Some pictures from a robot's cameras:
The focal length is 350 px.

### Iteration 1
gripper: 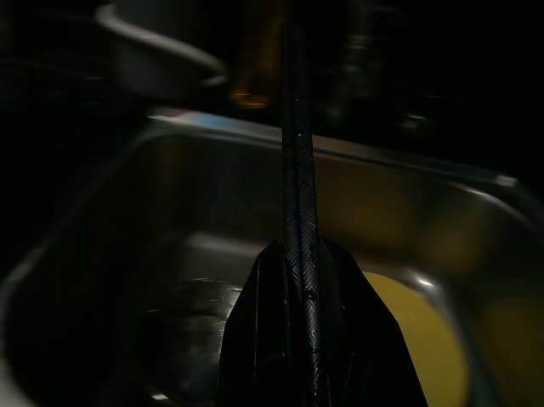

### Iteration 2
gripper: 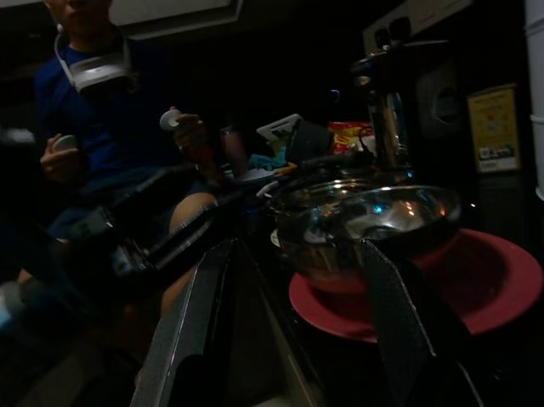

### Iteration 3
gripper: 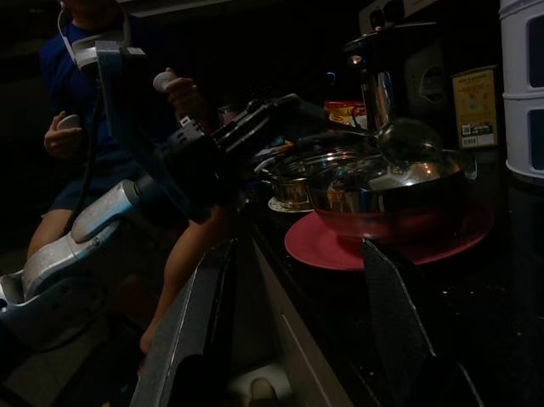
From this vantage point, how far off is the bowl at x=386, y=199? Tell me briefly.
287 mm.

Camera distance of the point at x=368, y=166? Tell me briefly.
It's about 393 mm away.

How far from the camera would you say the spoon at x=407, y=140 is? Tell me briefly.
It's 349 mm away.

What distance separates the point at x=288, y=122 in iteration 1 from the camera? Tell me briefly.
About 119 mm.

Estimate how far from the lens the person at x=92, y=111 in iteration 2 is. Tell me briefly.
Somewhere near 1010 mm.

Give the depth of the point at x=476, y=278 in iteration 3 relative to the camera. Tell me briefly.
About 259 mm from the camera.

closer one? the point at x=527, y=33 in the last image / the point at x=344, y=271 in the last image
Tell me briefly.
The point at x=344, y=271 in the last image is nearer.

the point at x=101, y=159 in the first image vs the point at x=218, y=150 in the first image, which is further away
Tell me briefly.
That would be the point at x=218, y=150 in the first image.

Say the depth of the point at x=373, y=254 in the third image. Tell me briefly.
Roughly 101 mm.

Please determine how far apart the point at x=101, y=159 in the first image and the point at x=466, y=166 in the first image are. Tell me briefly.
Roughly 447 mm.

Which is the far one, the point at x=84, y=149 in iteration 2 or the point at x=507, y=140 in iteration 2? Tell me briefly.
the point at x=84, y=149 in iteration 2

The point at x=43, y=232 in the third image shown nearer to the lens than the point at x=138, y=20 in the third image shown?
yes

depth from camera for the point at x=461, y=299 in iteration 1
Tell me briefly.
464 mm from the camera.

